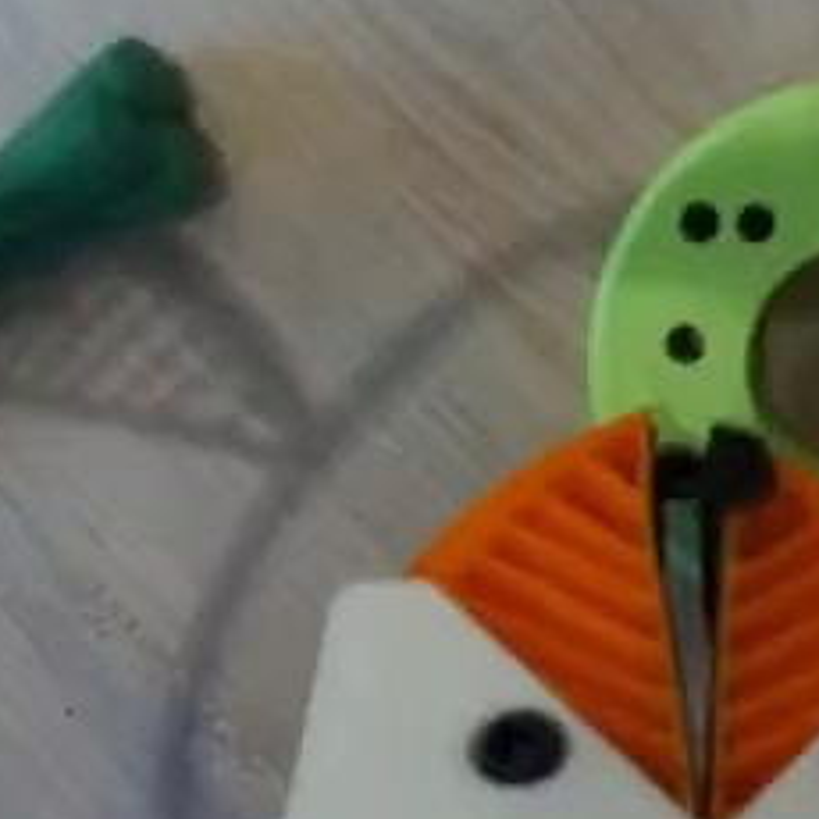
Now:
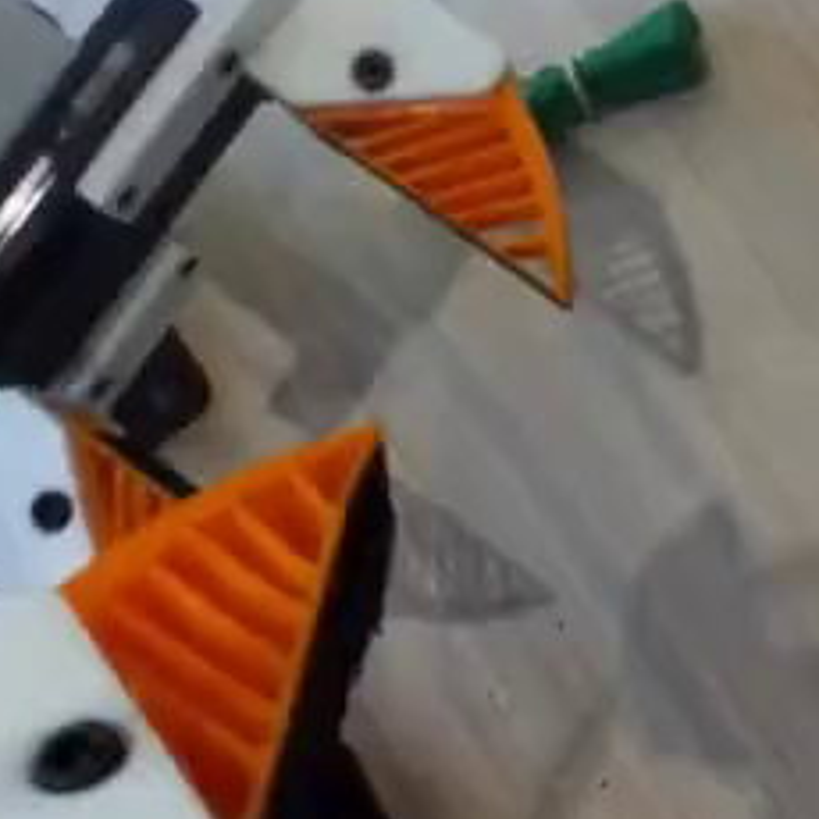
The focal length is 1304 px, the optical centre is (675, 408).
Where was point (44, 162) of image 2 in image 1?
out of view
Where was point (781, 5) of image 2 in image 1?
[339, 15]
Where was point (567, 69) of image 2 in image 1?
out of view
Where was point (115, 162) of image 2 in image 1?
out of view
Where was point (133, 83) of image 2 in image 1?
out of view
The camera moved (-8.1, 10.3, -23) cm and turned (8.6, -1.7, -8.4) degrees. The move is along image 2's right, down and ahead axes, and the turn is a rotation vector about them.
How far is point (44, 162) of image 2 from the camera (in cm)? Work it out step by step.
In image 1: out of view, so can't triangulate
Depth ≈ 29.3 cm
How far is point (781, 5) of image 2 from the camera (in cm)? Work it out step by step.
In image 1: (339, 15)
Lens distortion: small
Without the rotation = (339, 15) rotated by (-8.6, 1.7, 8.4) degrees = (435, 182)
Shift in x = 435 − 781 = -346 px
Pixels from centre = 435 − 675 = -240 px
Depth = (focal length × move right − pixels from centre × move ahead) ÷ shift = (1304 × (-8.1) − (-240) × (-23)) ÷ (-346) = (-10562.4 − 5520) ÷ (-346) = -16082.4 ÷ (-346) = 46.5 cm
